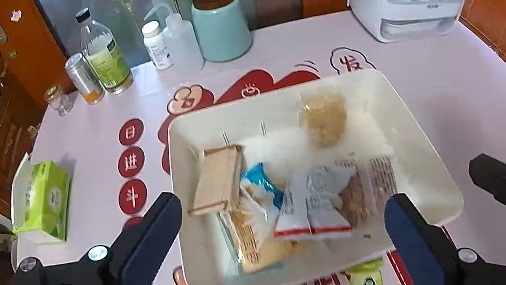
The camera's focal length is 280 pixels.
Operator: If this image were shown on a transparent display and viewed from its back, is the tan wafer pack to the right or left of the red strip?
Robot: right
Operator: Would a block dropped immediately to the image-left of the teal canister crowd the space between the teal canister and the red strip?
Robot: no
Operator: Which vertical edge of the picture, right or left, is nearest to the white tray at (x=413, y=140)?
Robot: right
Operator: Putting the puffed rice cake and the teal canister in a lunchbox without changing their sideways order in the image, on which side does the puffed rice cake end up: left or right?
Robot: right
Operator: If you crop this photo a little at a time from the top edge, which of the red strip or the puffed rice cake gets cut off first?
Robot: the puffed rice cake
